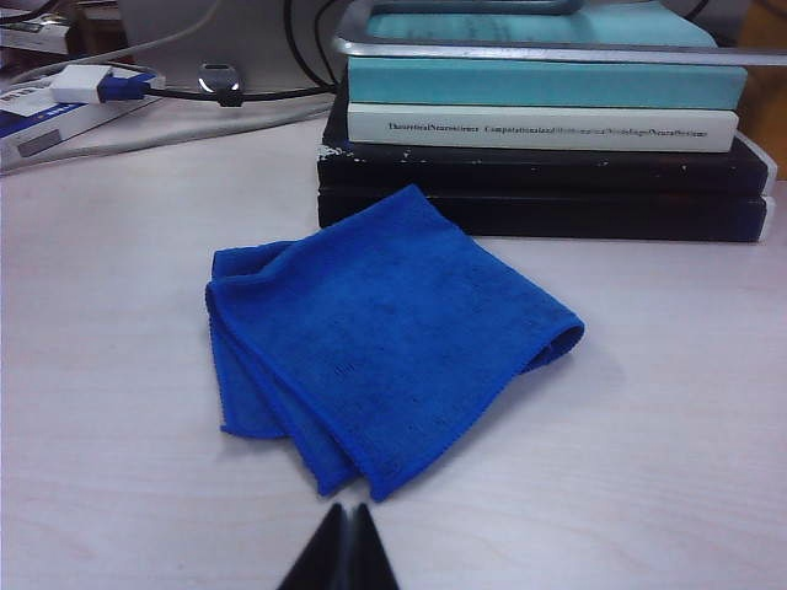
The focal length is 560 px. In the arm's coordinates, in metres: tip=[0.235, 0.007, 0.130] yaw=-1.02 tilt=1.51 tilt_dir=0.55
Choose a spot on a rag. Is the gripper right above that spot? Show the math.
Rag: pixel (376, 338)
Spot straight below the gripper: below the image
Gap right in the image ≈ -0.007 m
Gap up in the image ≈ 0.156 m
Image right, in the arm's axes = (cos(yaw), sin(yaw)) = (cos(-1.02), sin(-1.02)) = (0.523, -0.852)
Image up, in the arm's axes = (-sin(yaw), cos(yaw)) = (0.852, 0.523)
Move = gap right × image right + gap up × image up = -0.007 × (0.523, -0.852) + 0.156 × (0.852, 0.523) = (0.129, 0.088) m
Target = tip + move = (0.235, 0.007) + (0.129, 0.088) = (0.364, 0.095) m
Distance to move = √(0.129² + 0.088²) = 0.156 m
Lined up (within 0.02 m)? 0.156 ≥ 0.02, so no
